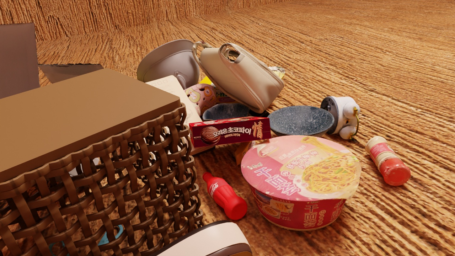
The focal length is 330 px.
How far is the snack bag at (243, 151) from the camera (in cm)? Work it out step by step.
Edge pixels: (254, 140), (236, 164)
Real size ≈ 6.2 cm
Size in pixels = √((254 - 236)² + (164 - 140)²) = 30 px
Distance = focal length · real size / size in pixels = 330 · 6.2 / 30 = 68.2 cm
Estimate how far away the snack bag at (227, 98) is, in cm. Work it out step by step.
Edge pixels: (198, 82), (285, 73)
Real size ≈ 25.3 cm
Size in pixels = √((285 - 198)² + (82 - 73)²) = 87 px
Distance = focal length · real size / size in pixels = 330 · 25.3 / 87 = 96.0 cm
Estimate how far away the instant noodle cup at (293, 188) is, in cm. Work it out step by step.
Edge pixels: (241, 172), (361, 172)
Real size ≈ 19.0 cm
Size in pixels = 361 - 241 = 120 px
Distance = focal length · real size / size in pixels = 330 · 19.0 / 120 = 52.2 cm
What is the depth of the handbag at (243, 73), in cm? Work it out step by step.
Edge pixels: (194, 43), (274, 99)
Real size ≈ 23.6 cm
Size in pixels = √((274 - 194)² + (99 - 43)²) = 98 px
Distance = focal length · real size / size in pixels = 330 · 23.6 / 98 = 79.5 cm
